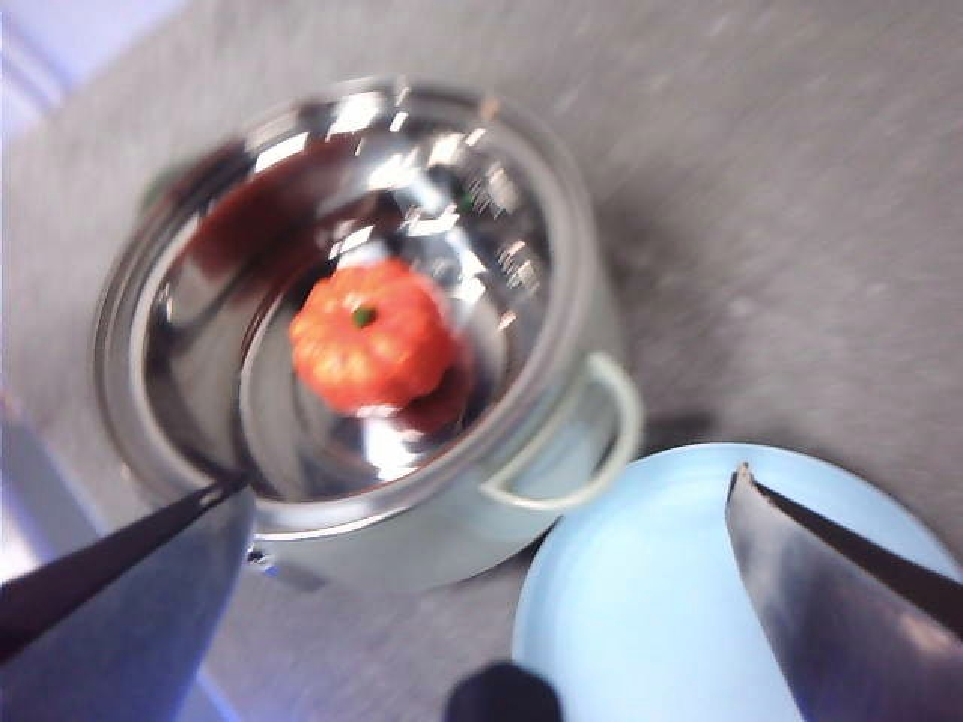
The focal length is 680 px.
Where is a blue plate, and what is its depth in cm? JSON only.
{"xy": [637, 620], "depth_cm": 33.3}
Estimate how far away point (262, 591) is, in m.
0.394
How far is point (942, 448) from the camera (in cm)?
33.2
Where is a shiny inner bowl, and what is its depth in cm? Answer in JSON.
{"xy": [416, 176], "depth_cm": 37.8}
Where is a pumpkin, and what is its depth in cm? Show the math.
Position in the image: (372, 345)
Edge pixels: (293, 352), (443, 324)
Span in the image = √((443 − 293)² + (352 − 324)²) = 153 px
Physical span ≈ 7.5 cm
Depth = focal length × physical span / span in the image = 680 × 7.5 / 153 = 33.3 cm
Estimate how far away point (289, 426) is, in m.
0.383
